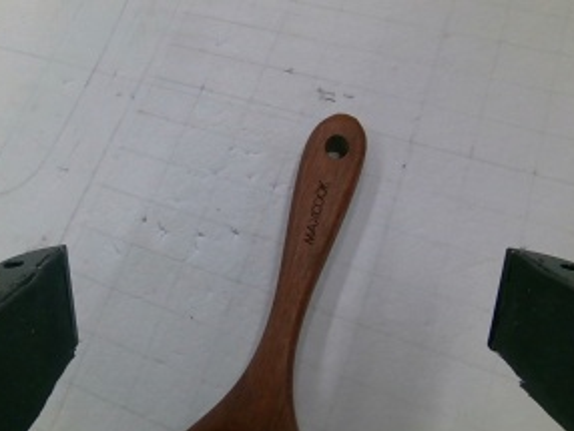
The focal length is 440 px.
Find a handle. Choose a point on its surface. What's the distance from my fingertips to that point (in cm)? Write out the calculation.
Where the fingertips would meet: at (276, 269), depth ≈ 11.4 cm
Handle: at (334, 149), depth ≈ 17.6 cm
Forward = object depth − fingertip depth = 17.6 − 11.4 = 6.2 cm
Right of the fingertips ≈ 2.9 cm
Down from the fingertips ≈ -4.4 cm
Distance = √(forward² + right² + down²) = √(6.2² + 2.9² + (-4.4)²) = 8.1 cm
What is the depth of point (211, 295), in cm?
17.0
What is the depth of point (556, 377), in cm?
7.0
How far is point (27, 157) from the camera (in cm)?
20.0
